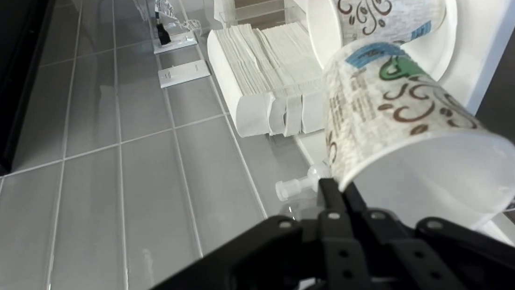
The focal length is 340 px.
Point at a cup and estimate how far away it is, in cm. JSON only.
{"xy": [430, 167], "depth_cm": 19.6}
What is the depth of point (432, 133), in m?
0.138
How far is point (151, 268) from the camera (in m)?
0.456
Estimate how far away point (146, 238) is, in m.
0.488
